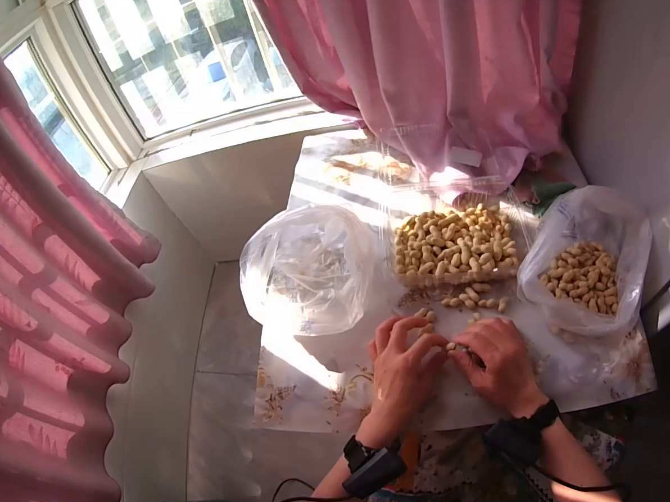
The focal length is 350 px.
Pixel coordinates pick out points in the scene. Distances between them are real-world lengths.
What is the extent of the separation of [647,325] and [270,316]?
1.982 feet

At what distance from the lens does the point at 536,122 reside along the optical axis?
1.910ft

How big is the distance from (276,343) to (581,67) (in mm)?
785

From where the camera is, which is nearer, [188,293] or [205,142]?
[205,142]

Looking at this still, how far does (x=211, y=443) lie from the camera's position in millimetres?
986

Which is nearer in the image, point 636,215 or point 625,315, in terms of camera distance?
point 625,315

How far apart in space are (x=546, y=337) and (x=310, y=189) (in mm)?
500

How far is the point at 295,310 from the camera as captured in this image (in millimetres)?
534

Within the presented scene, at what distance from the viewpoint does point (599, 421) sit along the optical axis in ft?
1.14

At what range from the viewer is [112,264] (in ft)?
2.41

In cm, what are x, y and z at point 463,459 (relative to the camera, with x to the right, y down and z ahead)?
(17.8, 31.1, 41.3)

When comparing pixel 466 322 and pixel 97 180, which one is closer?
pixel 466 322

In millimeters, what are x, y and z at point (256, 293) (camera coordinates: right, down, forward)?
(-117, 62, 501)

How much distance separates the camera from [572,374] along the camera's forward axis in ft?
1.20

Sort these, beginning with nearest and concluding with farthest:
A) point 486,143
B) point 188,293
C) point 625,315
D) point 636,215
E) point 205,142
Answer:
point 625,315 → point 636,215 → point 486,143 → point 205,142 → point 188,293

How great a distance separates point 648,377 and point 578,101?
555 millimetres

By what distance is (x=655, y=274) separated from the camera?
1.124ft

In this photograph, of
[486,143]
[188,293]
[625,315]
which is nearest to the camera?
[625,315]

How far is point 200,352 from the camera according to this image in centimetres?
114.8

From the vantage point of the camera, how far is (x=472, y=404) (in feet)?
1.26

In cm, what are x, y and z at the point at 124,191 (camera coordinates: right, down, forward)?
(-66.2, -18.2, 91.2)

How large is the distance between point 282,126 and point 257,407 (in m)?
0.68

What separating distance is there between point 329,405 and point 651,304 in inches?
20.00
